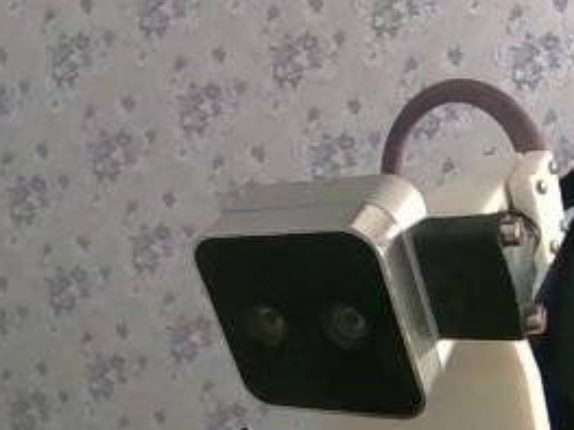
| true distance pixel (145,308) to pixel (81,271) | 2.5 in |
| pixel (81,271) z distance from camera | 29.3 in |
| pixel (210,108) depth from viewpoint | 27.5 in |
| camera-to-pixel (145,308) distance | 29.5 in |
